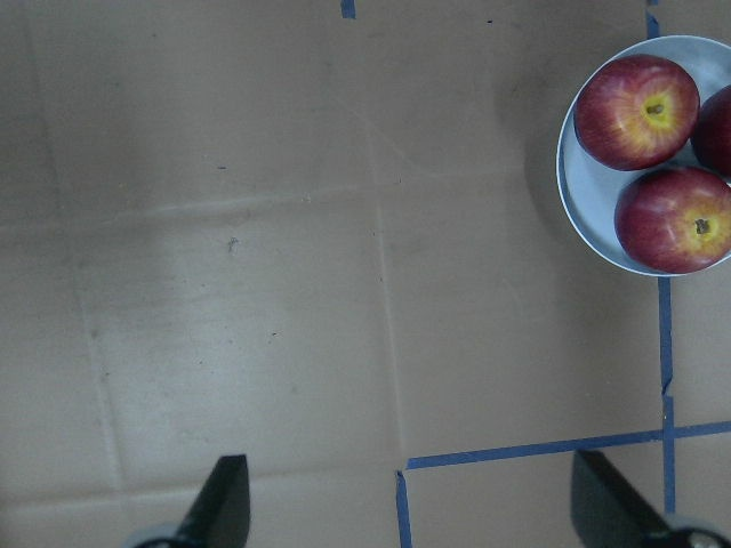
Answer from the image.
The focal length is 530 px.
the surface at 192,37 depth estimate: 406 mm
the surface at 676,509 to the surface at 497,211 straight line: 314 mm
the surface at 676,509 vs the surface at 625,234 closest: the surface at 625,234
sensor-to-surface at 607,260 distance: 437 mm
the surface at 531,491 → the surface at 192,37 length: 469 mm
the surface at 555,129 camera depth: 421 mm
the surface at 531,491 distance to camera: 464 mm
the surface at 497,211 z-depth: 429 mm
